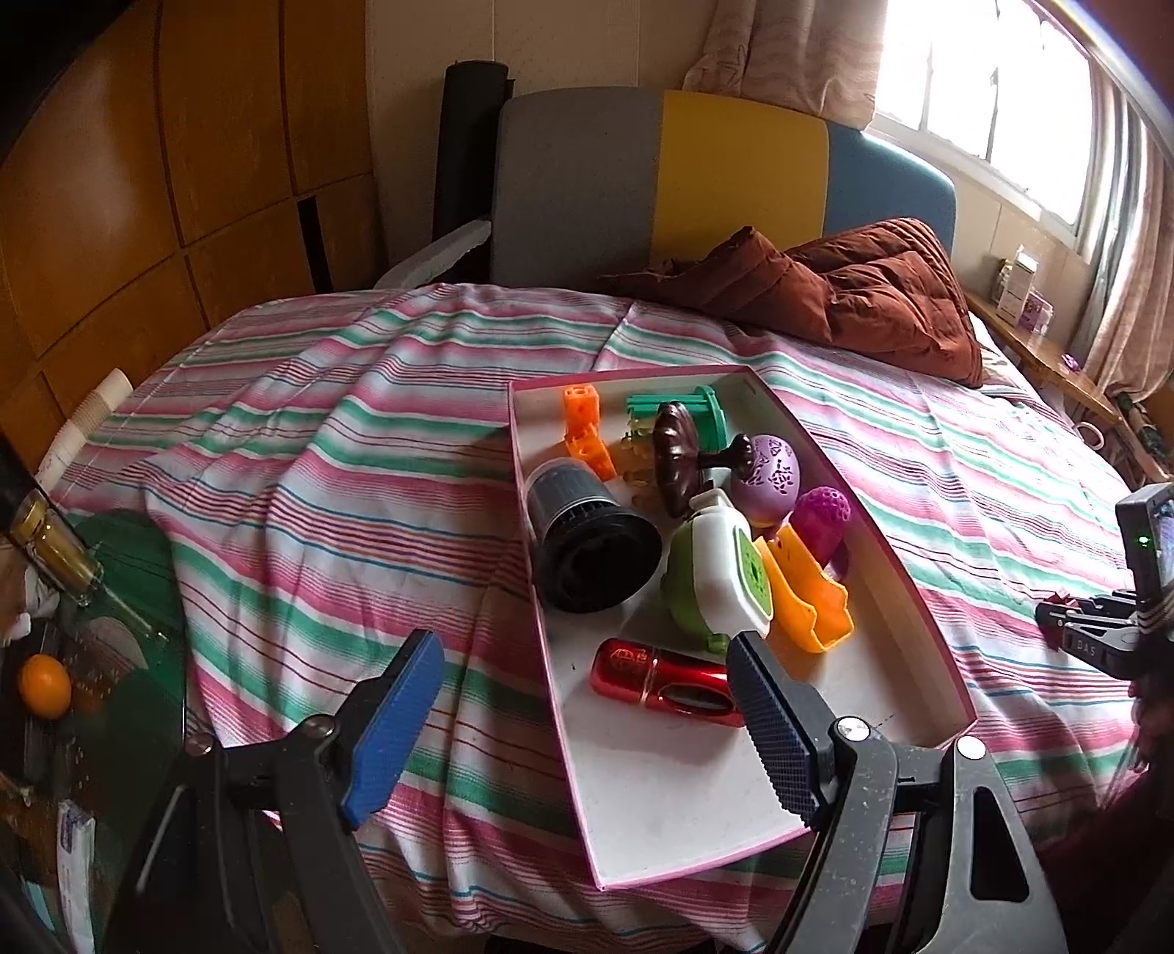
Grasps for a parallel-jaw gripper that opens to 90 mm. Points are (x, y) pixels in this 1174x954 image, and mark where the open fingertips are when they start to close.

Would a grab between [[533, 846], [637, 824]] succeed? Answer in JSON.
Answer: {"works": false, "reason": "off_balance"}

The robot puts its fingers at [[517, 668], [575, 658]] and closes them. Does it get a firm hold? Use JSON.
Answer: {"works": true}

